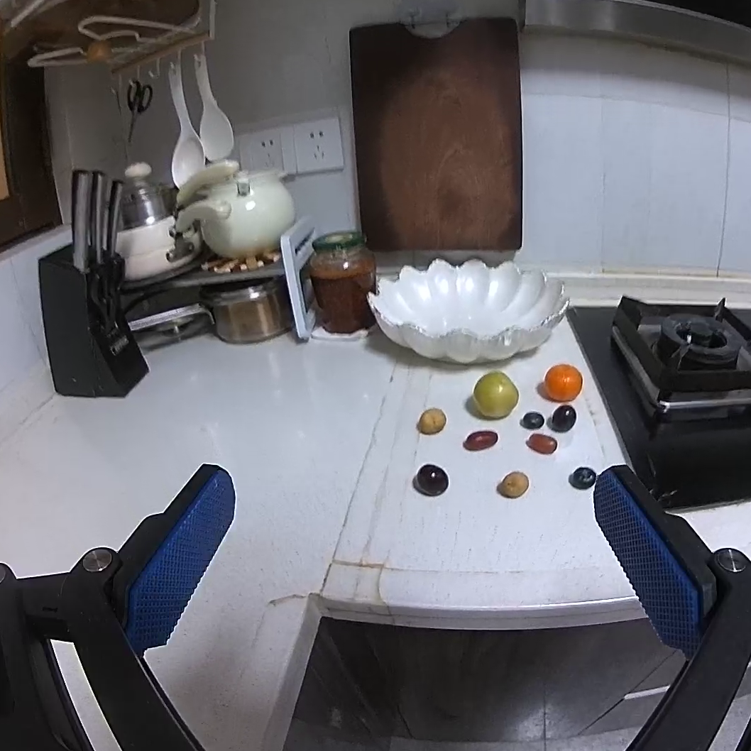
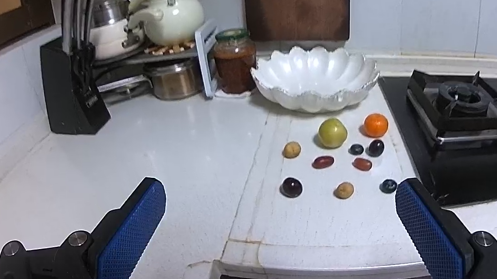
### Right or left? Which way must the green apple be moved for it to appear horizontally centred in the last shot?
Left.

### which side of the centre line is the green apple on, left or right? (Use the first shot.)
Right.

